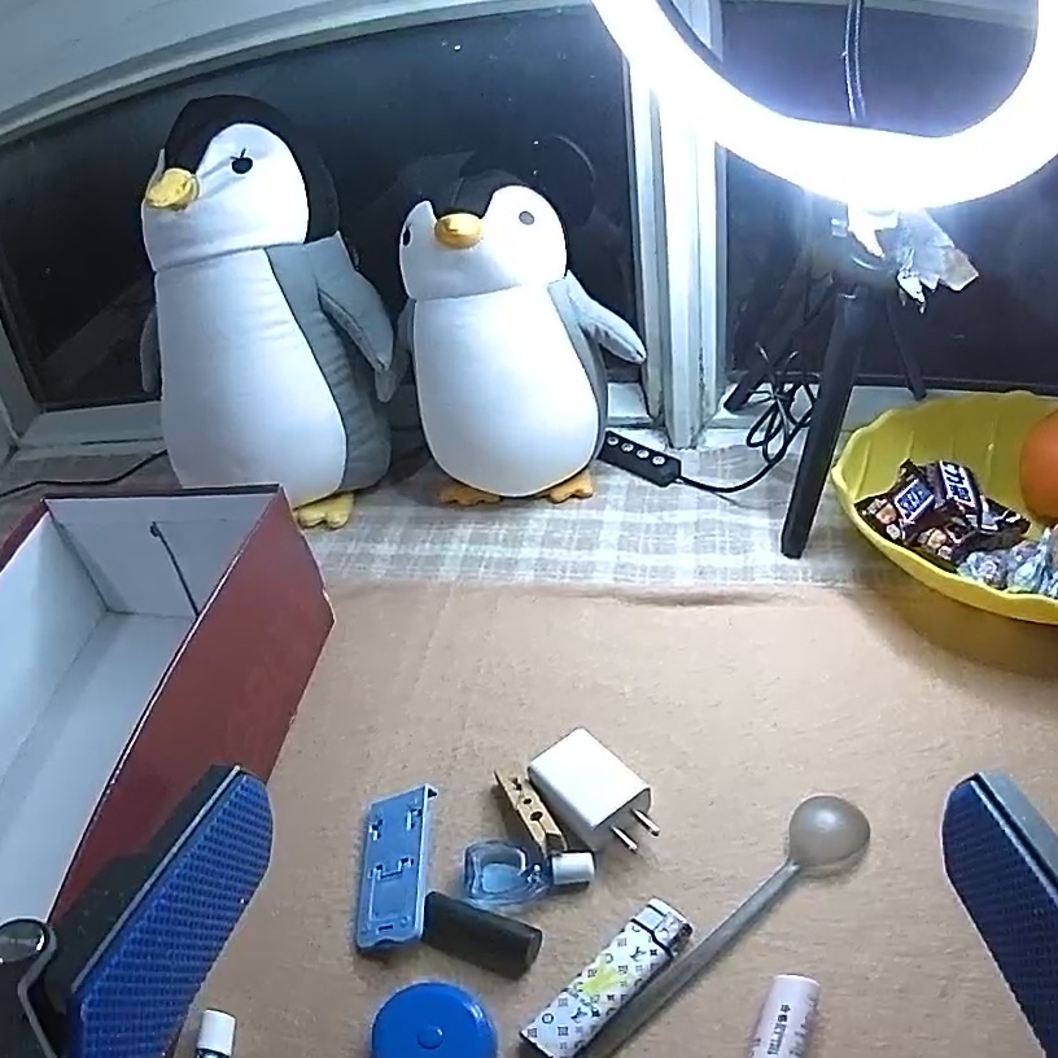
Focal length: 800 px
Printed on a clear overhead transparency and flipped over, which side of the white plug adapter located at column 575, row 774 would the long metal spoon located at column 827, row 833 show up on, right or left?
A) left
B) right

A

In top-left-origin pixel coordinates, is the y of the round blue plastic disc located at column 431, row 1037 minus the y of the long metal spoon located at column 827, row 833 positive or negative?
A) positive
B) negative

A

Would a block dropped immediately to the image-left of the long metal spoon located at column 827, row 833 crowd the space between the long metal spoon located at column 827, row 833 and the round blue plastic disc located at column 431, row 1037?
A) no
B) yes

B

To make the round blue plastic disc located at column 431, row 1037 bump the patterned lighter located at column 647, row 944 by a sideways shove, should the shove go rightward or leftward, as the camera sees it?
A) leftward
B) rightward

B

